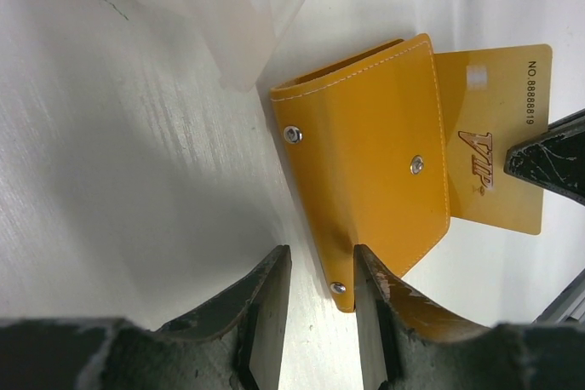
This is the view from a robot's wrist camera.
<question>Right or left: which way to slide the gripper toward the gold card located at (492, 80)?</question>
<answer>Right</answer>
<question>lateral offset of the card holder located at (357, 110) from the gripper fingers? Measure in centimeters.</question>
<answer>1.4cm to the right</answer>
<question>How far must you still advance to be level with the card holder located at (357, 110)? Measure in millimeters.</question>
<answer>34mm</answer>
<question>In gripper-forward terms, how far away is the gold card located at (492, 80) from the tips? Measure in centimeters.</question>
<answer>5.3cm</answer>
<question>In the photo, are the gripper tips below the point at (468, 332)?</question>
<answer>No</answer>
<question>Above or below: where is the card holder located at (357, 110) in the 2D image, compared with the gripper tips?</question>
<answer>Above</answer>
